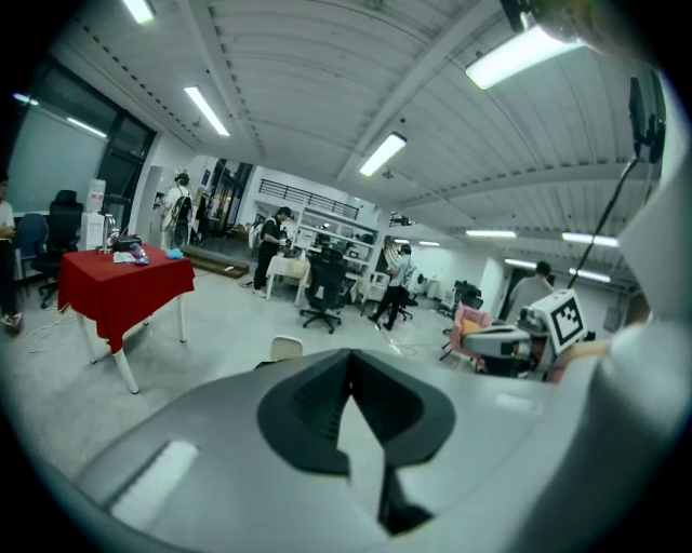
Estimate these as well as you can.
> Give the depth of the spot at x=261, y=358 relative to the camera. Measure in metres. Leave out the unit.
1.32
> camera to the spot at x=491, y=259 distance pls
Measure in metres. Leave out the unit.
4.68
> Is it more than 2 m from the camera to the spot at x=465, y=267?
yep
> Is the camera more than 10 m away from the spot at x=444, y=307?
nope
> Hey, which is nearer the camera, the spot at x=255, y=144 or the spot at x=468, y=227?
spot at x=255, y=144
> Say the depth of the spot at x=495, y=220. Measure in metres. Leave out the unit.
3.18
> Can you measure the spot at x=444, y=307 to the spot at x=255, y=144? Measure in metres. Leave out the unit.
7.24
